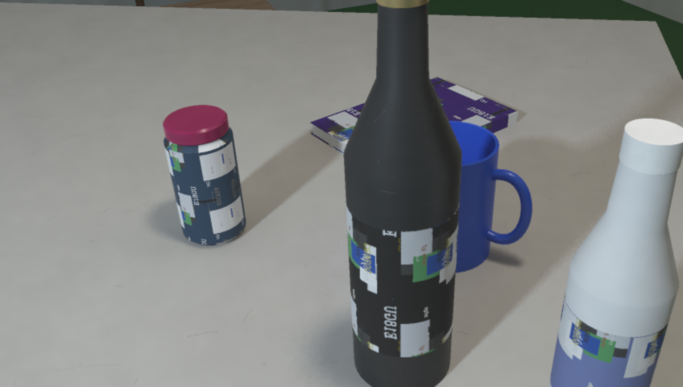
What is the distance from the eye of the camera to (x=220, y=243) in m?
0.663

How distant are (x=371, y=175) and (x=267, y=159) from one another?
16.67 inches

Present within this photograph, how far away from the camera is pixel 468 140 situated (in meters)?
0.625

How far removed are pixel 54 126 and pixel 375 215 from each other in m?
0.661

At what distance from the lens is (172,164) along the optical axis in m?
0.621

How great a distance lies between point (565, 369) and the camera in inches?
16.62

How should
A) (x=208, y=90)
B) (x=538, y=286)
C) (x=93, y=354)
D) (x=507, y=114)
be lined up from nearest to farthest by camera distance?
(x=93, y=354)
(x=538, y=286)
(x=507, y=114)
(x=208, y=90)

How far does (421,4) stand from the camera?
367 millimetres

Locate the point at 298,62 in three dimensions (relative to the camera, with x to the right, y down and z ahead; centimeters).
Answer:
(-7.0, -21.1, 107.7)

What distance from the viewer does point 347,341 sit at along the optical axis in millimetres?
547

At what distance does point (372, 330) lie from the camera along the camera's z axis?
473 mm

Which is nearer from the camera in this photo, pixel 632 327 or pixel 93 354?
pixel 632 327

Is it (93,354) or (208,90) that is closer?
(93,354)

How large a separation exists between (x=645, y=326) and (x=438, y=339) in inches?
5.80

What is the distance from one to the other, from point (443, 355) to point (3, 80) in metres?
0.899

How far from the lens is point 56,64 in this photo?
1.119 metres

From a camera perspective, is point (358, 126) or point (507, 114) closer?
point (358, 126)

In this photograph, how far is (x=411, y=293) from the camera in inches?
17.49

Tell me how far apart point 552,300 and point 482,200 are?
105 mm

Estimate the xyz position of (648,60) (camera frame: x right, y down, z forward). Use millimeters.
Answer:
(467, -202, 1015)

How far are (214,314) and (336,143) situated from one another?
1.018 ft

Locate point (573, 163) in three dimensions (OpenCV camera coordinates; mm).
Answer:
(268, -35, 770)

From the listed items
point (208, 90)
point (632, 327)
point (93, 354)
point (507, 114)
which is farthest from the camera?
point (208, 90)
